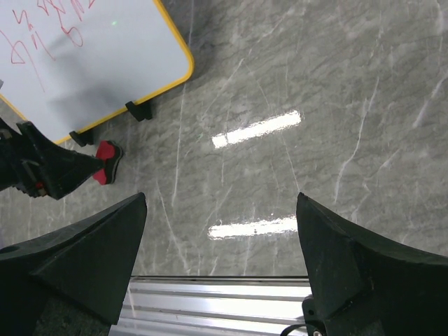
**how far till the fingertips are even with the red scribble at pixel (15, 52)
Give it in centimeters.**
28.5 cm.

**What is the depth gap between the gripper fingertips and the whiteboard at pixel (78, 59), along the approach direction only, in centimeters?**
25.8 cm.

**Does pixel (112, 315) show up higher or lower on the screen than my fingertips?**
Lower.

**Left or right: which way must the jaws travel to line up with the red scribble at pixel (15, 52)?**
Left.

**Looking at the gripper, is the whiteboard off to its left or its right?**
Left.

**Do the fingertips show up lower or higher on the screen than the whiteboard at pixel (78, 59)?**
Lower.

